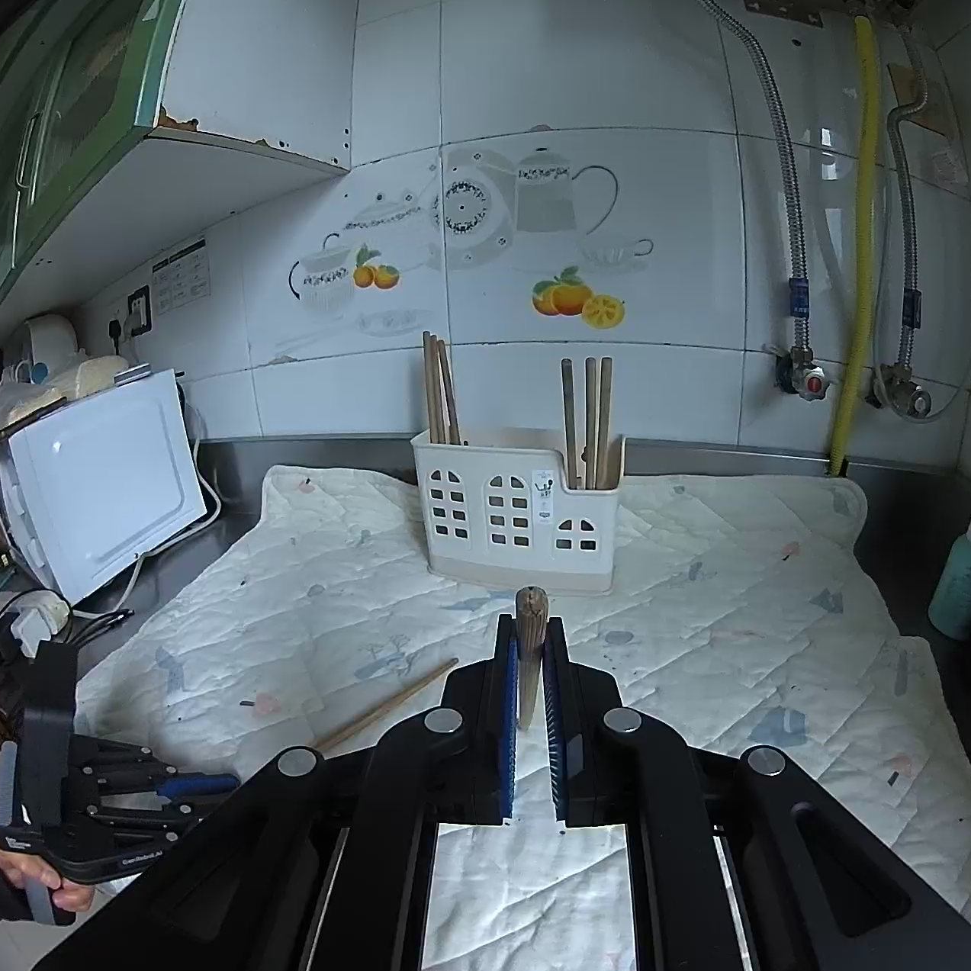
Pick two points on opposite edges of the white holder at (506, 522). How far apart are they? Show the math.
Real size ≈ 18.7 cm
Opposite edges: (420, 500), (615, 516)
Size in the image = √((615 - 420)² + (516 - 500)²) = 196 px
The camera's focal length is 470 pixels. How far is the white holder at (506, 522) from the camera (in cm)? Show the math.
Distance = focal length · real size / size in the image = 470 · 18.7 / 196 = 44.8 cm
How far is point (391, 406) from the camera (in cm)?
57.1
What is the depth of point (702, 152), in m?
0.36
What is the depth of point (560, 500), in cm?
41.0
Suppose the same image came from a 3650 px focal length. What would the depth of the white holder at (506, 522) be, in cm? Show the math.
Distance = focal length · real size / size in the image = 3650 · 18.7 / 196 = 348.2 cm
